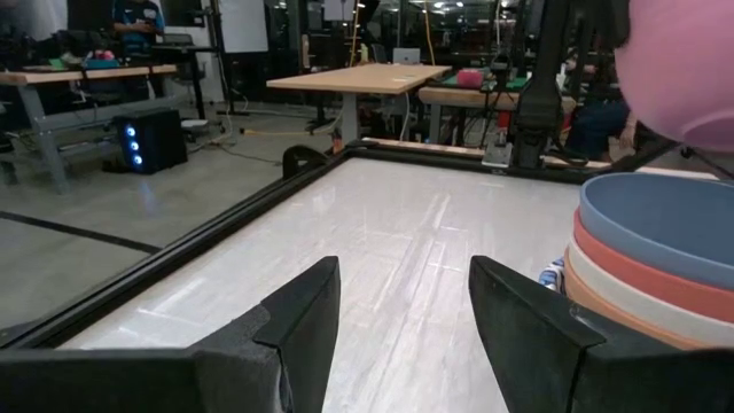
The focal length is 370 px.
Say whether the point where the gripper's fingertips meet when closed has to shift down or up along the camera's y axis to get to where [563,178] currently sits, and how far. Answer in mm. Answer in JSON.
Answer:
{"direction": "up", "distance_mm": 76}

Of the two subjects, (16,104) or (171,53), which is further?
(171,53)

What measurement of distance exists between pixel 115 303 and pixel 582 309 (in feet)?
1.341

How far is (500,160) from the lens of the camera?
0.742 m

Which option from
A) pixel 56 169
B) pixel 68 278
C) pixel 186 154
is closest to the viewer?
pixel 68 278

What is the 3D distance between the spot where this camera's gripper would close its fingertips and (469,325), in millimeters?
259

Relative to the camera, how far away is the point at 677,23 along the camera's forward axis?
21.1cm

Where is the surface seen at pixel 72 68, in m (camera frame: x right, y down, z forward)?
(-1.930, -0.913, 2.377)

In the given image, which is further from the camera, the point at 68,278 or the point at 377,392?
the point at 68,278

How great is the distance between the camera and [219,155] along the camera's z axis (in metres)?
3.022

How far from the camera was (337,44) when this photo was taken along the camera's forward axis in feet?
11.008

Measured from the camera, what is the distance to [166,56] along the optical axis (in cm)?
302.7

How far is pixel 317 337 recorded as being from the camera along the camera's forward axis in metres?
0.079

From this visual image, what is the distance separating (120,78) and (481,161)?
3012 millimetres

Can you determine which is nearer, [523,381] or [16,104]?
[523,381]

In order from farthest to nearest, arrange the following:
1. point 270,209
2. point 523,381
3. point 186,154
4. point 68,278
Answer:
point 186,154 > point 68,278 > point 270,209 > point 523,381

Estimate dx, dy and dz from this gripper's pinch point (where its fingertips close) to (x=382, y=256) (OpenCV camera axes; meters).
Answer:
(0.004, 0.038, 0.340)

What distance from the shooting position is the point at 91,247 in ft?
5.583

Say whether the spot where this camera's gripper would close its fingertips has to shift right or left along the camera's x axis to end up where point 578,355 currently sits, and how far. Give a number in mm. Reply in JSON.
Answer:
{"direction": "right", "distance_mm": 22}

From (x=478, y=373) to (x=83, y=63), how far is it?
313.2 cm

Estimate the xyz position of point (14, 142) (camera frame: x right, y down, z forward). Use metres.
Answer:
(-2.577, -0.479, 2.657)

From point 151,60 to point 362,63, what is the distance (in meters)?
1.725

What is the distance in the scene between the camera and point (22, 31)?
277.7 cm

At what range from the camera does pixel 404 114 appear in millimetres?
2431

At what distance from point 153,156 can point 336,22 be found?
2.075m

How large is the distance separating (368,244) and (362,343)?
0.562 ft

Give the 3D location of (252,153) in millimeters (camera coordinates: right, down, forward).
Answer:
(-983, -468, 3097)
